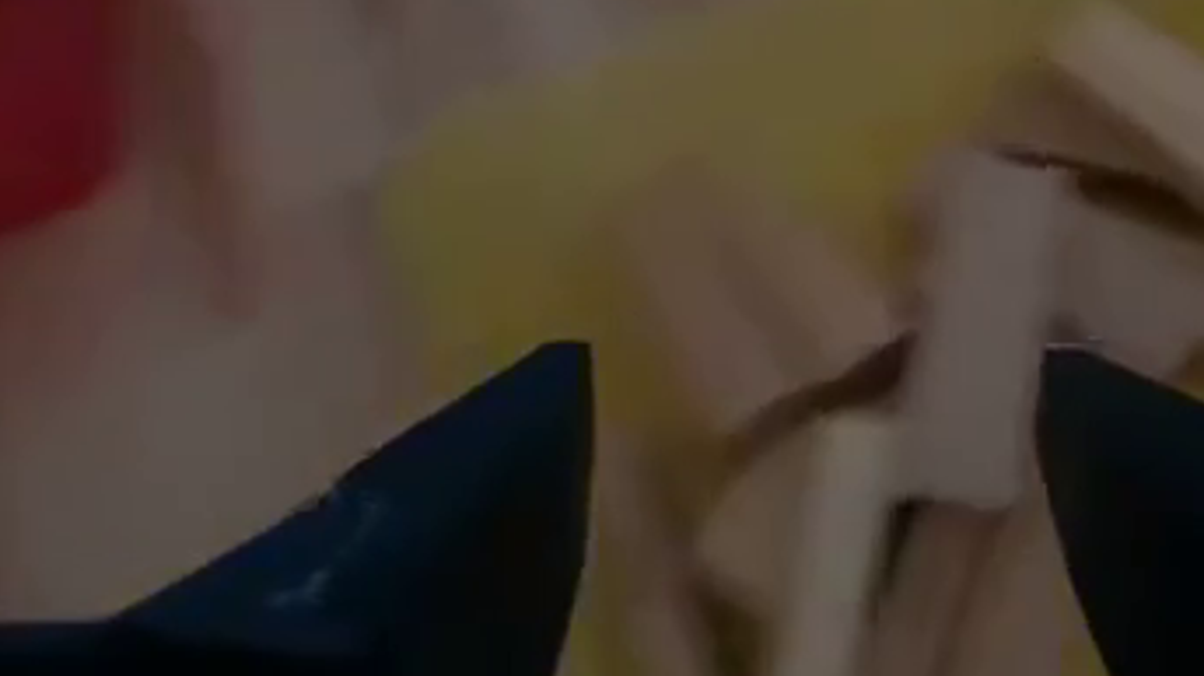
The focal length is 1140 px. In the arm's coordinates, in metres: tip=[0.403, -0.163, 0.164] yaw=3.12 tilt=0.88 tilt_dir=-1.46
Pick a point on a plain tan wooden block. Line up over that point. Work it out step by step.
Plain tan wooden block: pixel (946, 537)
Spot straight below the gripper: (882, 625)
Error right in the picture ≈ 0.015 m
Error up in the picture ≈ 0.016 m
Picture right, in the arm's axes = (cos(yaw), sin(yaw)) = (cos(3.12), sin(3.12)) = (-1.000, 0.022)
Picture up, in the arm's axes = (-sin(yaw), cos(yaw)) = (-0.022, -1.000)
Move = error right * picture right + error up * picture up = 0.015 * (-1.000, 0.022) + 0.016 * (-0.022, -1.000) = (-0.015, -0.016) m
Target = tip + move = (0.403, -0.163) + (-0.015, -0.016) = (0.388, -0.179) m
Length of the move = sqrt((-0.015)^2 + (-0.016)^2) = 0.022 m
Lined up before the move (within 0.02 m)? 0.022 >= 0.02, so no
